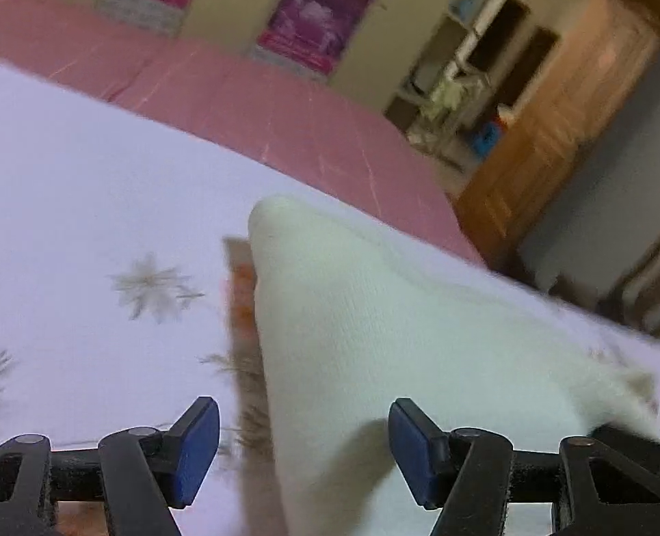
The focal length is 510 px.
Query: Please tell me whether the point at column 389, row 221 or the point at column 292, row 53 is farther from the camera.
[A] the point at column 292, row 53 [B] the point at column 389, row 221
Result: [A]
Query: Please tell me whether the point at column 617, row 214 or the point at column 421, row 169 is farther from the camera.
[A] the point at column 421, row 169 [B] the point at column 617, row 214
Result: [B]
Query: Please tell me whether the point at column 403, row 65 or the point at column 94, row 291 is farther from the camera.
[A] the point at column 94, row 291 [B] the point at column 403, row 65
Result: [B]
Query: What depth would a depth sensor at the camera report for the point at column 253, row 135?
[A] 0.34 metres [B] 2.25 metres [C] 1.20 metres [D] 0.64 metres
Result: [C]
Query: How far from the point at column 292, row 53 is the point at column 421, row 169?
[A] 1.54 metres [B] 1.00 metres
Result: [B]
